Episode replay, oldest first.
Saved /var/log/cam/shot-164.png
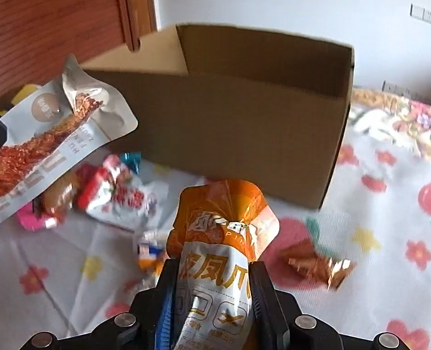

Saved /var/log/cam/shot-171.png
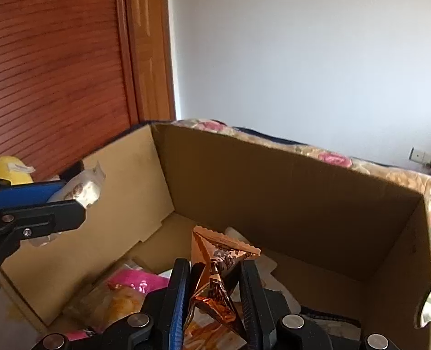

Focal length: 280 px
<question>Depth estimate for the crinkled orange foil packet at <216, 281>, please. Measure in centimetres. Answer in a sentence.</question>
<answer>Looking through the camera, the crinkled orange foil packet at <216, 281> is about 10.4 cm away.</answer>
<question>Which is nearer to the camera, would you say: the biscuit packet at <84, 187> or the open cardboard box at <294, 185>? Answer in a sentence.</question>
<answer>From the camera's viewpoint, the closer of the biscuit packet at <84, 187> and the open cardboard box at <294, 185> is the biscuit packet.</answer>
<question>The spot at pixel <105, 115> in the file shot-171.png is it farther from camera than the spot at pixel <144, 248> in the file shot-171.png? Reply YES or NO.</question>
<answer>YES</answer>
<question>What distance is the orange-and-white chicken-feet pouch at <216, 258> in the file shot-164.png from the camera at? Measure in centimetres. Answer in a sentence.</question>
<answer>The depth of the orange-and-white chicken-feet pouch at <216, 258> in the file shot-164.png is 9.5 cm.</answer>
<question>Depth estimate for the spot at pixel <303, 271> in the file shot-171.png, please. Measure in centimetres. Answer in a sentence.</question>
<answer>In camera coordinates, the spot at pixel <303, 271> in the file shot-171.png has a depth of 27.9 cm.</answer>
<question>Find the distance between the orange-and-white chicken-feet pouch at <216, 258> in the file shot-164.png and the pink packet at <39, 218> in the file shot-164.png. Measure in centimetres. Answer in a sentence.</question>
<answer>The straight-line distance between the orange-and-white chicken-feet pouch at <216, 258> in the file shot-164.png and the pink packet at <39, 218> in the file shot-164.png is 22.8 cm.</answer>
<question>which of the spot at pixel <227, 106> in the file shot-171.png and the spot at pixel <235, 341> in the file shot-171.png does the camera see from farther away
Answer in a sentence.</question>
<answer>Of the spot at pixel <227, 106> in the file shot-171.png and the spot at pixel <235, 341> in the file shot-171.png, the one with the larger depth is the spot at pixel <227, 106> in the file shot-171.png.</answer>
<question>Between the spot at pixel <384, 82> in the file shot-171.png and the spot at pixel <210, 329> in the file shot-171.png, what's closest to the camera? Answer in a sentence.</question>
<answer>For the spot at pixel <384, 82> in the file shot-171.png versus the spot at pixel <210, 329> in the file shot-171.png, closer to the camera is the spot at pixel <210, 329> in the file shot-171.png.</answer>
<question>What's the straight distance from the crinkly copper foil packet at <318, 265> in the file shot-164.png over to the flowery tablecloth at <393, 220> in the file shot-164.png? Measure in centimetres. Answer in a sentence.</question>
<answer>The crinkly copper foil packet at <318, 265> in the file shot-164.png and the flowery tablecloth at <393, 220> in the file shot-164.png sit about 12.7 cm from each other.</answer>
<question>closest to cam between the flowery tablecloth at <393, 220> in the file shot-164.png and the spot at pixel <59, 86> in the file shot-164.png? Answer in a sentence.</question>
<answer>Between the flowery tablecloth at <393, 220> in the file shot-164.png and the spot at pixel <59, 86> in the file shot-164.png, the one that comes first in depth is the spot at pixel <59, 86> in the file shot-164.png.</answer>
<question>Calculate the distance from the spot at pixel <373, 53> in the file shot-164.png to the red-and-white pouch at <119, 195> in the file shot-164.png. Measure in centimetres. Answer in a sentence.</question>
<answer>The real-world distance between the spot at pixel <373, 53> in the file shot-164.png and the red-and-white pouch at <119, 195> in the file shot-164.png is approximately 190.8 cm.</answer>
